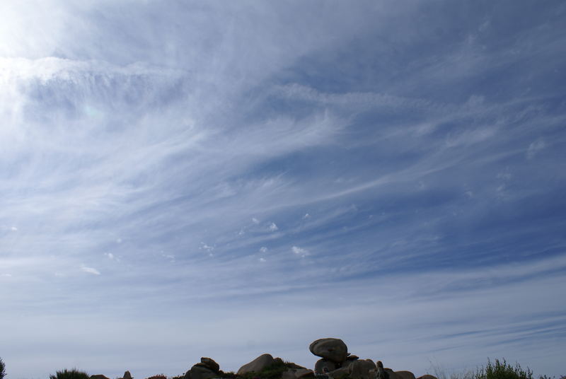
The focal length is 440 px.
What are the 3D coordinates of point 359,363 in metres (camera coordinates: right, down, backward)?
(5.91, 13.56, -34.56)

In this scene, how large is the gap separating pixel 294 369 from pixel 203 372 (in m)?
7.60

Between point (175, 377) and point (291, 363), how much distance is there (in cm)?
1018

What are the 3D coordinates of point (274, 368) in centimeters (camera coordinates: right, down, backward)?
(-70, 1533, -3816)

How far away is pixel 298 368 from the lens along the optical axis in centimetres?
3916

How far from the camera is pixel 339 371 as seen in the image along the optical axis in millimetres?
35469

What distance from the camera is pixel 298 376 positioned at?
34594 mm

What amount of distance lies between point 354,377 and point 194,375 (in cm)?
1284

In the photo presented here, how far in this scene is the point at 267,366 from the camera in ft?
126

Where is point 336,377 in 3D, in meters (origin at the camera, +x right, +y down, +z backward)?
(4.09, 14.45, -34.06)

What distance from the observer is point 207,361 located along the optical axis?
37906mm

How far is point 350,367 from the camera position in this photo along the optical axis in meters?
34.8

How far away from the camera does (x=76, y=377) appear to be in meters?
32.9

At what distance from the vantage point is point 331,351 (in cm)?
3919

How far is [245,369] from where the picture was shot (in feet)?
128
